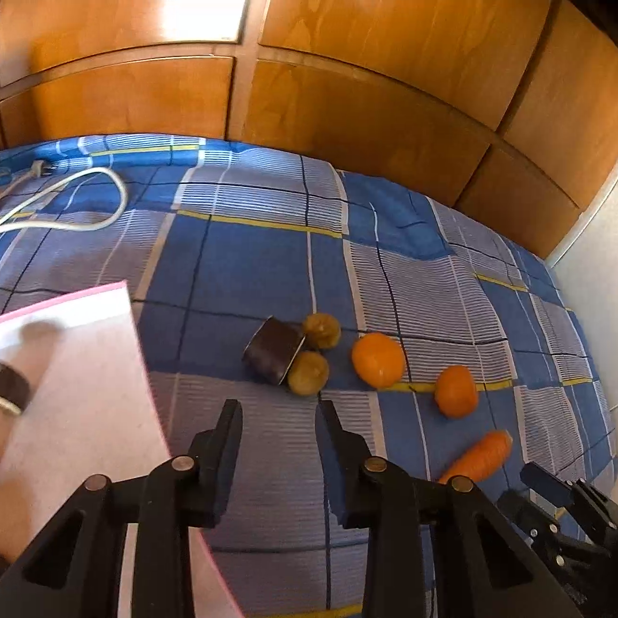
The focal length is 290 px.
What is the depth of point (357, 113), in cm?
29.4
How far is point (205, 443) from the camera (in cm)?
8.4
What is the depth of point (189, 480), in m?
0.068
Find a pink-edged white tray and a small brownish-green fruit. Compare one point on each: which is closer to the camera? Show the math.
Pink-edged white tray: at (90, 419), depth ≈ 14.3 cm
Small brownish-green fruit: at (309, 372), depth ≈ 17.5 cm
Compare the depths: 14.3 < 17.5
Answer: pink-edged white tray
